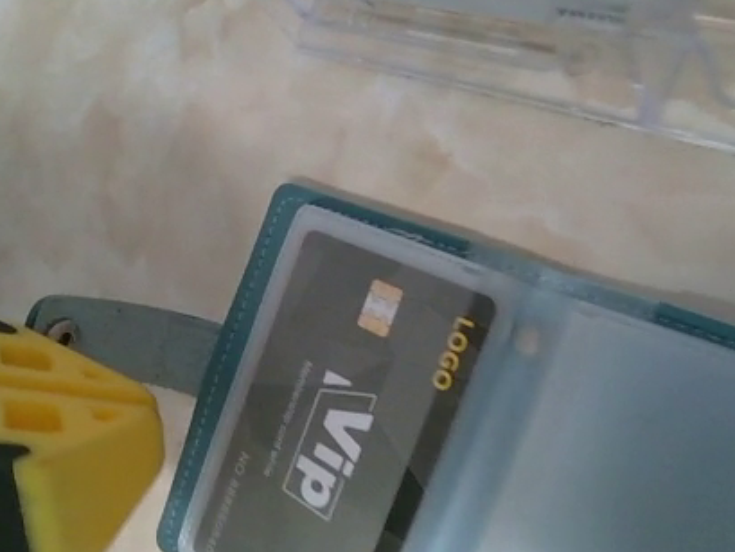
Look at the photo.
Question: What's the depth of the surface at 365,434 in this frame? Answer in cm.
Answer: 15.2 centimetres

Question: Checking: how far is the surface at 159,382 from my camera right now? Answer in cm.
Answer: 19.2 centimetres

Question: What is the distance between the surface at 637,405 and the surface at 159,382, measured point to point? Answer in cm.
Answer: 12.6 centimetres

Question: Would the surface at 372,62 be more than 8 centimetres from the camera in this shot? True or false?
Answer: True

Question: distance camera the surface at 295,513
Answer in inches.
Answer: 6.2 inches

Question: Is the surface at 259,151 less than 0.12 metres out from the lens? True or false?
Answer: False

